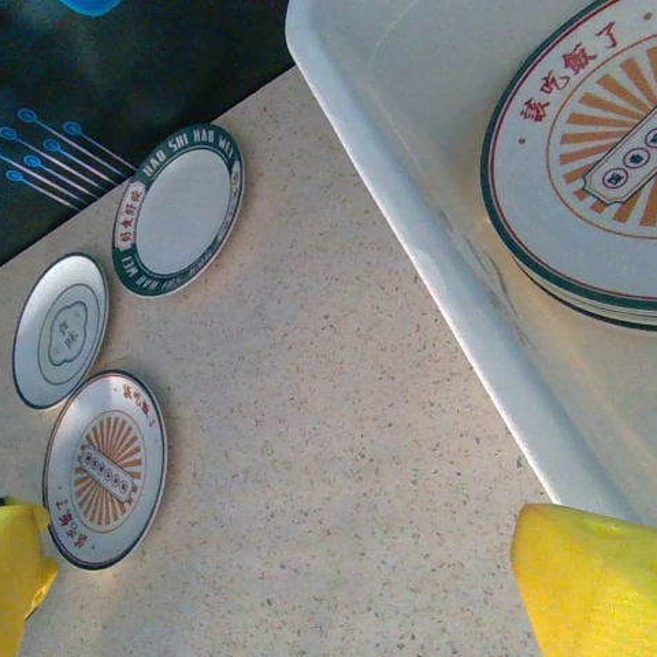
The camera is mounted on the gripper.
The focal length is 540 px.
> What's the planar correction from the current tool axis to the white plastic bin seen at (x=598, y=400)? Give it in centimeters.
Right 17.3 cm / down 8.3 cm.
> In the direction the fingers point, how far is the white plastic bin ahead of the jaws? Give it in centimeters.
Around 16.9 cm.
